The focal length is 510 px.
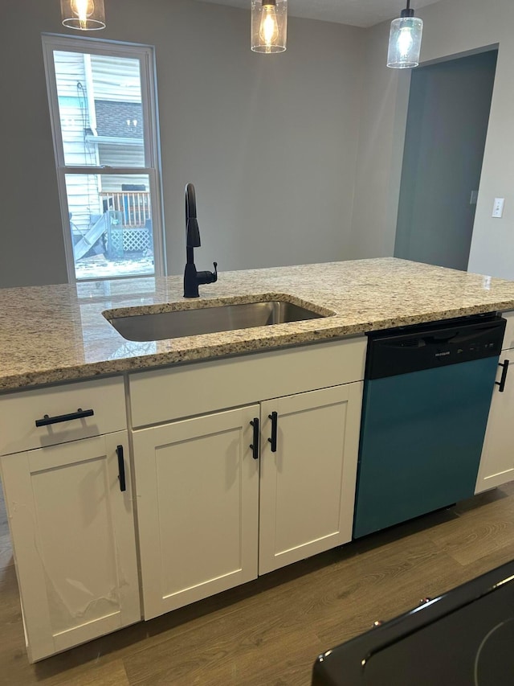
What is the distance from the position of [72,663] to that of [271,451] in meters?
0.85

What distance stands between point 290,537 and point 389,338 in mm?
752

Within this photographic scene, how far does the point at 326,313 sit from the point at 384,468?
0.61 m

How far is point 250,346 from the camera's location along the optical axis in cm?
141

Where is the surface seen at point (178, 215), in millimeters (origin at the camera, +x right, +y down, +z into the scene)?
(-610, -995, 3941)

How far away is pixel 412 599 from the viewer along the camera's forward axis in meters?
1.75

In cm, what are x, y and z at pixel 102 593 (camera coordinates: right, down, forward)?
(-44, 71, 144)

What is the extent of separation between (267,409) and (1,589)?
3.78ft

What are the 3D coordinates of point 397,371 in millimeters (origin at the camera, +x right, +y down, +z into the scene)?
(478, 98, 1714)

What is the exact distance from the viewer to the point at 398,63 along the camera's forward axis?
203 centimetres

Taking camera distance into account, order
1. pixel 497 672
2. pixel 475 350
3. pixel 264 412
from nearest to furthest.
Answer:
pixel 497 672, pixel 264 412, pixel 475 350

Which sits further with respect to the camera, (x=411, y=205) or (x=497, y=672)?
(x=411, y=205)

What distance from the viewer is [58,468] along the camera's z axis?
1.28 metres

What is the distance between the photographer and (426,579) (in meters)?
1.84

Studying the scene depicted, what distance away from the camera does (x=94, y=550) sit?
4.56ft

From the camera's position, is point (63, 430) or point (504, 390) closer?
point (63, 430)

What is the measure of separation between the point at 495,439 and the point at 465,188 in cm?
285

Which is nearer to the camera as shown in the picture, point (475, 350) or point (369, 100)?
point (475, 350)

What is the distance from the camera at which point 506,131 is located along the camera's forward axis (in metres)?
3.11

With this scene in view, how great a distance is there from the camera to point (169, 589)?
5.05ft

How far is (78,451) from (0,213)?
2.72 meters

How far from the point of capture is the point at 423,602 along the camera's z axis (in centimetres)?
59

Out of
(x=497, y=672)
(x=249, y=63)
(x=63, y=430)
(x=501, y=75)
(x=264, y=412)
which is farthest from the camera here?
(x=249, y=63)
